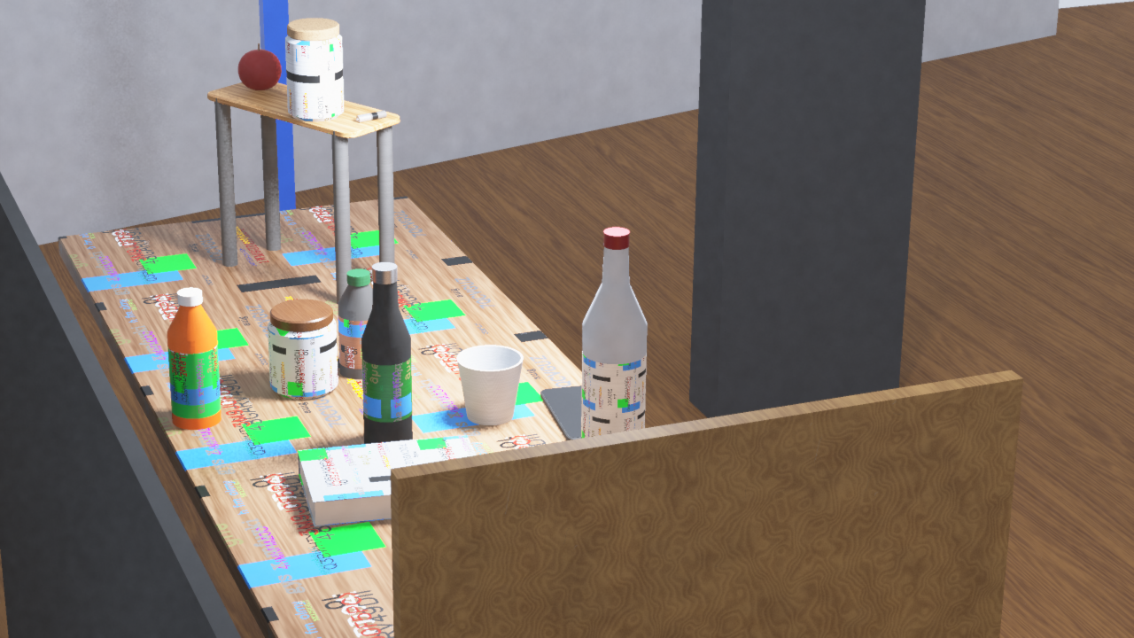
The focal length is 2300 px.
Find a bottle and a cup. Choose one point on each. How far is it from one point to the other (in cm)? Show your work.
Bottle: at (353, 322), depth ≈ 298.7 cm
Cup: at (490, 383), depth ≈ 285.6 cm
Offset in the image plane ≈ 19.6 cm
Depth offset = 298.7 - 285.6 = 13.1 cm
Total distance = sqrt(offset in the image plane^2 + depth offset^2) = sqrt(19.6^2 + 13.1^2) = 23.6 cm
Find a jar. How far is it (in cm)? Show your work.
Pixel: (314, 69)
Edge pixels: (312, 18), (315, 120)
Size in the image = sqrt((315 - 312)^2 + (120 - 18)^2) = 102 px
Actual size ≈ 14.1 cm
Distance = focal length * actual size / size in the image = 2300 * 14.1 / 102 = 317.9 cm
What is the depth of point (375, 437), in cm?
281.0
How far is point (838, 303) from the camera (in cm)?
501.4
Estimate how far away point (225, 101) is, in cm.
329.1
